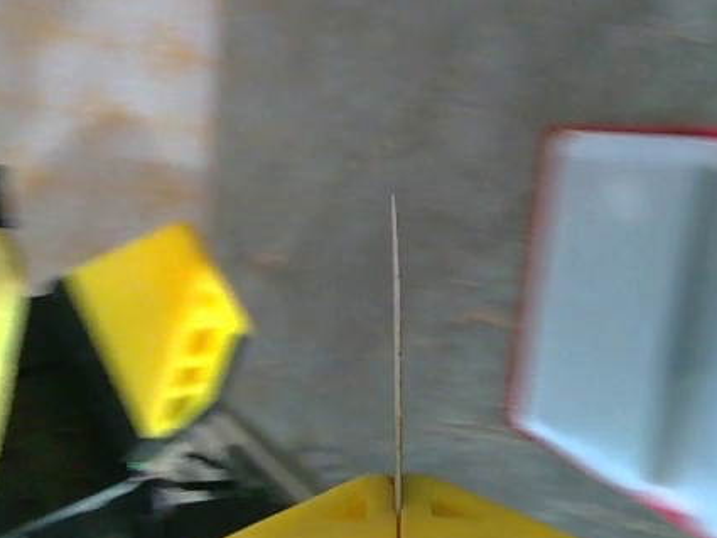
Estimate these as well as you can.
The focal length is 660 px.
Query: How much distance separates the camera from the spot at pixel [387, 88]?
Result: roughly 32.6 cm
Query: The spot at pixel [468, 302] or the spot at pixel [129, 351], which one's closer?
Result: the spot at pixel [129, 351]
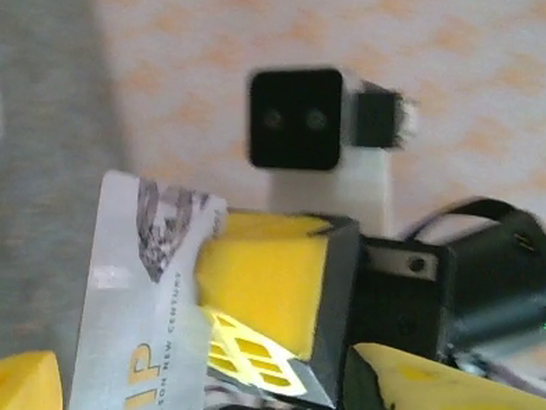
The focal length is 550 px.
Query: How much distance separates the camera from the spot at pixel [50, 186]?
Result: roughly 47.3 cm
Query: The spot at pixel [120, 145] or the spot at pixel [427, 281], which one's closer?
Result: the spot at pixel [427, 281]
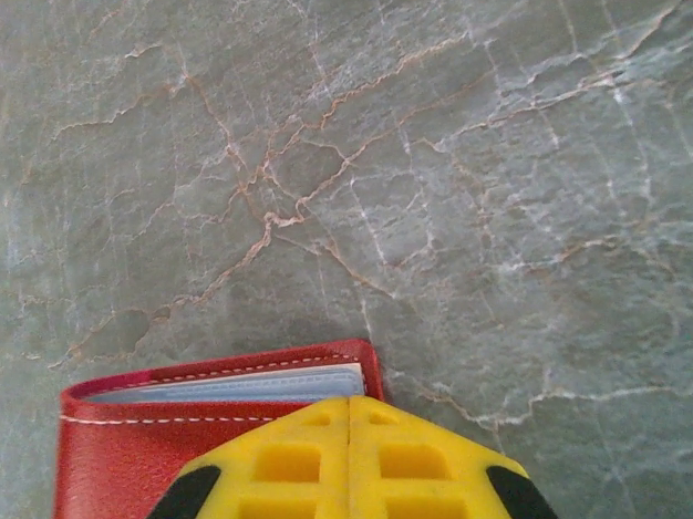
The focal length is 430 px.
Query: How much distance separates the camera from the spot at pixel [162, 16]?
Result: roughly 15.5 cm
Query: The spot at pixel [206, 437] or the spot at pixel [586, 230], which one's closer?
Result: the spot at pixel [586, 230]
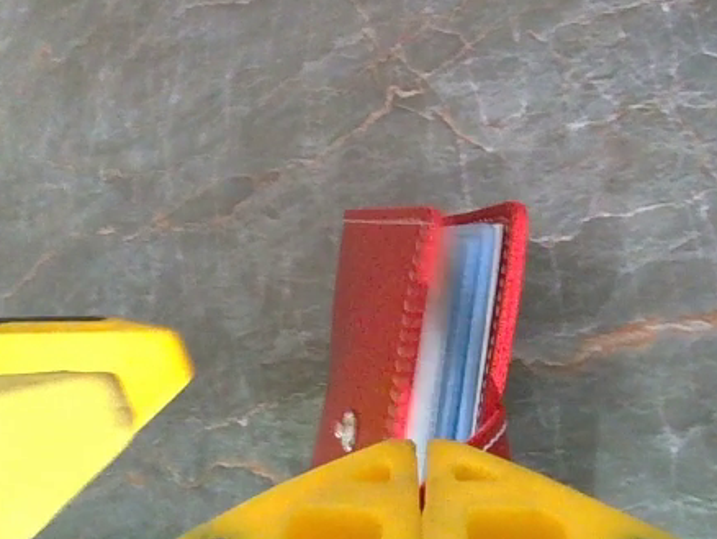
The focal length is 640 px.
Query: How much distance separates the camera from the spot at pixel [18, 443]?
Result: roughly 12.4 cm
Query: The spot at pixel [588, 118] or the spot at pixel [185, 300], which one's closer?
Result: the spot at pixel [588, 118]
